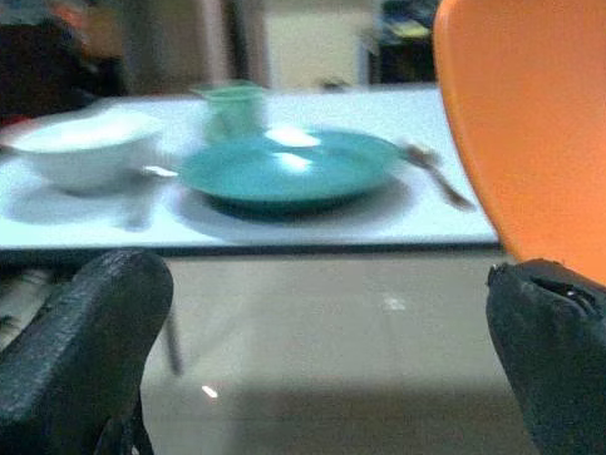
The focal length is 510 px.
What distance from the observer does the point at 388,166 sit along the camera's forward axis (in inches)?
20.88

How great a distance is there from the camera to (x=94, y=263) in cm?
8.2

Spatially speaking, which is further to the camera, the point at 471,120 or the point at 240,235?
the point at 240,235

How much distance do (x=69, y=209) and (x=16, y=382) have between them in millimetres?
509

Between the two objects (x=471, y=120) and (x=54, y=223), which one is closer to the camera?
(x=471, y=120)

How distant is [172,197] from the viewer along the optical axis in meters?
0.527

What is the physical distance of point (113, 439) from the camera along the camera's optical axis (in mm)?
69

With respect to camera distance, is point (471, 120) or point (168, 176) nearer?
point (471, 120)

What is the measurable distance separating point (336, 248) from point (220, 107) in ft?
1.049

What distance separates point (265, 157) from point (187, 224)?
13.9cm

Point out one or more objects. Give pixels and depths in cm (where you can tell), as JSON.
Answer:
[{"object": "white bowl", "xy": [88, 147]}, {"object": "teal cup", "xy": [233, 107], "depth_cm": 63.4}]

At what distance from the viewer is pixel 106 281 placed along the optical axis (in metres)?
0.077

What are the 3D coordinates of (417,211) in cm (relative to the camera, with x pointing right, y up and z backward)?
(10.2, 1.4, -46.3)

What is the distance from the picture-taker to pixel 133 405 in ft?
0.271

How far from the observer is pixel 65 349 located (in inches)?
2.51

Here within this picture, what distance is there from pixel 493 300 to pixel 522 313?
19mm

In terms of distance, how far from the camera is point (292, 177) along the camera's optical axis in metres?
0.538

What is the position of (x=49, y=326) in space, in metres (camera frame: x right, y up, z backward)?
(-0.033, -0.013, -0.065)
